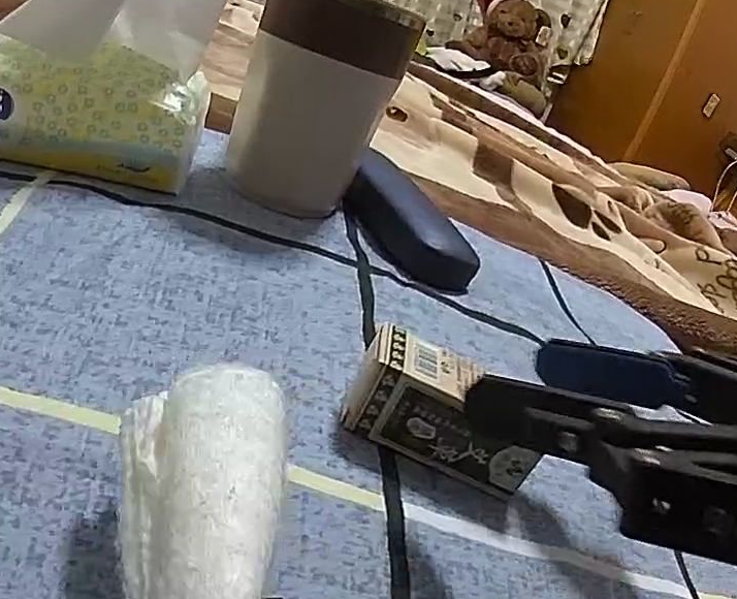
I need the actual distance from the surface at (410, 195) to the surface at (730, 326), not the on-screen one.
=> 51.0 centimeters
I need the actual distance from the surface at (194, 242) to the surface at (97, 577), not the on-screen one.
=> 17.9 centimeters
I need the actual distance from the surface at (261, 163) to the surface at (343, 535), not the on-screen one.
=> 22.8 centimeters
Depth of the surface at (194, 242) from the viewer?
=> 28.2 centimeters
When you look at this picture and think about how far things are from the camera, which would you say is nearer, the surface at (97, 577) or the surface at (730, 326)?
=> The surface at (97, 577)
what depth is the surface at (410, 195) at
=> 39.8 centimeters
